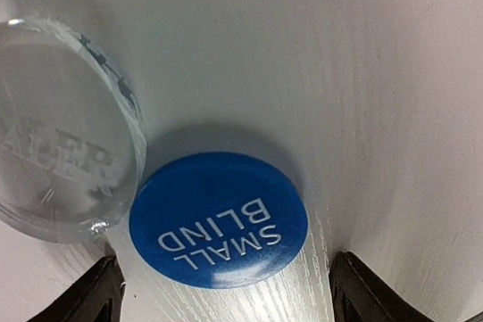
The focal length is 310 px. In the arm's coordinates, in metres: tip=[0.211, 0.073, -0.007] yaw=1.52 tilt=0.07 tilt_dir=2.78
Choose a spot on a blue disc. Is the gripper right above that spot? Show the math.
Blue disc: at (218, 219)
Where the gripper would land: (225, 274)
Offset right in the image ≈ -0.003 m
Offset up in the image ≈ 0.030 m
Image right, in the arm's axes = (cos(yaw), sin(yaw)) = (cos(1.52), sin(1.52)) = (0.051, 0.999)
Image up, in the arm's axes = (-sin(yaw), cos(yaw)) = (-0.999, 0.051)
Move = offset right * image right + offset up * image up = -0.003 * (0.051, 0.999) + 0.030 * (-0.999, 0.051) = (-0.030, -0.001) m
Goal = tip + move = (0.211, 0.073) + (-0.030, -0.001) = (0.181, 0.072) m
Distance to move = sqrt((-0.030)^2 + (-0.001)^2) = 0.030 m
Lined up (within 0.02 m)? 0.030 >= 0.02, so no
